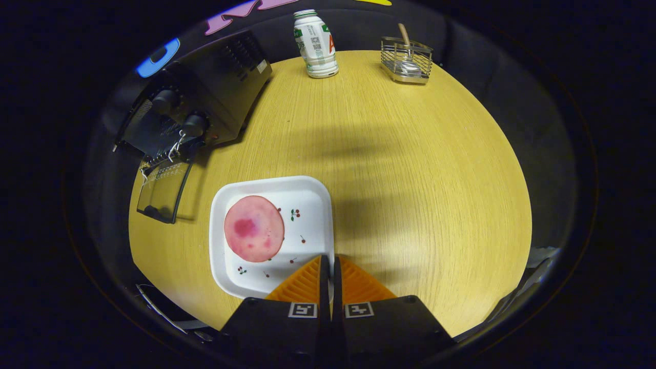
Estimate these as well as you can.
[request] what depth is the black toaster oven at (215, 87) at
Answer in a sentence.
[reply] The estimated depth of the black toaster oven at (215, 87) from the camera is 0.129 metres.
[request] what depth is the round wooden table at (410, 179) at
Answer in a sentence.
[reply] The estimated depth of the round wooden table at (410, 179) from the camera is 0.165 metres.
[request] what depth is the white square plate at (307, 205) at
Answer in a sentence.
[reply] The estimated depth of the white square plate at (307, 205) from the camera is 0.172 metres.
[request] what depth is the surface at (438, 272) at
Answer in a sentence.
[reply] The estimated depth of the surface at (438, 272) from the camera is 0.127 metres.
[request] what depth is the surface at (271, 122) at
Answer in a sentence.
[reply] The estimated depth of the surface at (271, 122) from the camera is 0.229 metres.
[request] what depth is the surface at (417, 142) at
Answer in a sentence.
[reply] The estimated depth of the surface at (417, 142) from the camera is 0.179 metres.
